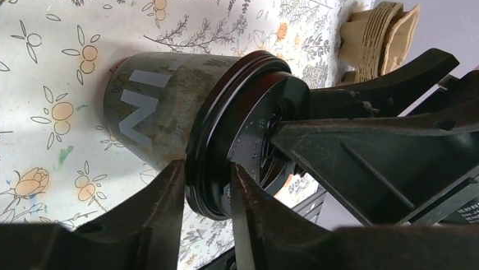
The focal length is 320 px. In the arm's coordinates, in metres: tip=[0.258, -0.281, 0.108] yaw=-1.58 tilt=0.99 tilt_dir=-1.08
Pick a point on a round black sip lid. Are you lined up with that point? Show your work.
Round black sip lid: pixel (257, 94)
Going straight down, the gripper lands at: (206, 169)
Gap right in the picture ≈ 0.025 m
Gap up in the picture ≈ 0.032 m
Picture right, in the arm's axes = (cos(yaw), sin(yaw)) = (cos(-1.58), sin(-1.58)) = (-0.009, -1.000)
Picture up, in the arm's axes = (-sin(yaw), cos(yaw)) = (1.000, -0.009)
Move = gap right × picture right + gap up × picture up = 0.025 × (-0.009, -1.000) + 0.032 × (1.000, -0.009) = (0.032, -0.025) m
Target = tip + move = (0.258, -0.281) + (0.032, -0.025) = (0.290, -0.306) m
Length of the move = √(0.032² + (-0.025)²) = 0.041 m
Lined up (within 0.02 m)? 0.041 ≥ 0.02, so no
